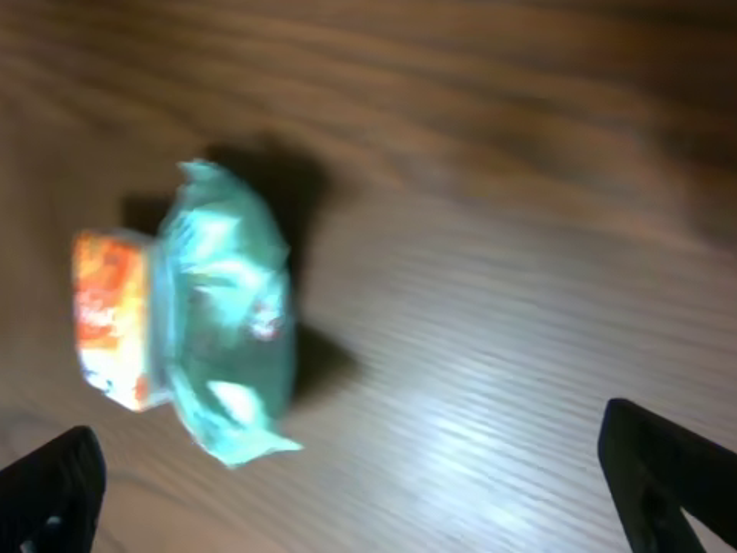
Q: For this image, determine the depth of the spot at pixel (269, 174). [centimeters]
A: 20.1 centimeters
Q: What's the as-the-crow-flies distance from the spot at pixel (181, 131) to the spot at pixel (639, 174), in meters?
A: 0.179 meters
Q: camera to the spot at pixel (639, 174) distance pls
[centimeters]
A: 14.7 centimeters
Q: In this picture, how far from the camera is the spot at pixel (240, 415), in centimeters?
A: 17.9 centimeters
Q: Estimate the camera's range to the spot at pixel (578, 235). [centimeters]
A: 15.7 centimeters
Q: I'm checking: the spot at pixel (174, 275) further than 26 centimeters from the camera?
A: No
